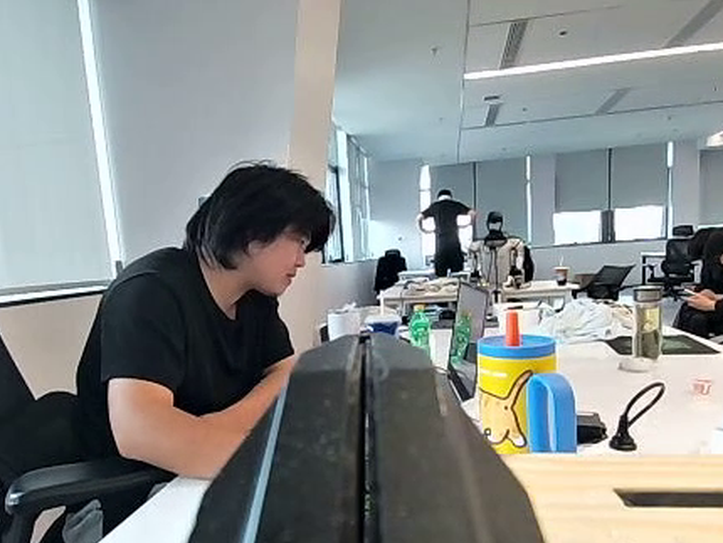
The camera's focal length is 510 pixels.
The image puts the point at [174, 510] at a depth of 622 mm.
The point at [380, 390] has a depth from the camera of 72 mm.
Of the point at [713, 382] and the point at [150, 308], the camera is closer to the point at [150, 308].
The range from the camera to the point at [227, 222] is 906 mm.
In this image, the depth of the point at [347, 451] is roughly 61 mm.
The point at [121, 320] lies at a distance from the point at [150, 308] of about 48 mm.
